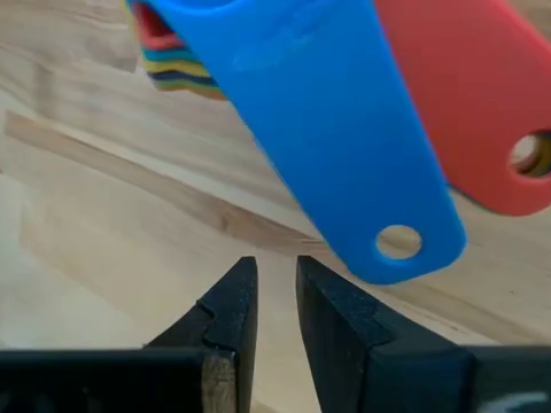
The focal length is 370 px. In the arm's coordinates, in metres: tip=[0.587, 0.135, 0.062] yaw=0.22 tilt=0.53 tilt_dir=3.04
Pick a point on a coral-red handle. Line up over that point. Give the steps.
Coral-red handle: pixel (491, 103)
Going straight down, the gripper lands at: (335, 227)
Gap right in the picture ~ 0.047 m
Gap up in the picture ~ 0.045 m
Picture right, in the arm's axes = (cos(yaw), sin(yaw)) = (cos(0.22), sin(0.22)) = (0.976, 0.218)
Picture up, in the arm's axes = (-sin(yaw), cos(yaw)) = (-0.218, 0.976)
Move = gap right * picture right + gap up * picture up = 0.047 * (0.976, 0.218) + 0.045 * (-0.218, 0.976) = (0.036, 0.054) m
Goal = tip + move = (0.587, 0.135) + (0.036, 0.054) = (0.623, 0.189) m
Length of the move = sqrt(0.036**2 + 0.054**2) = 0.065 m
Lined up already (within 0.02 m)? 0.065 >= 0.02, so no
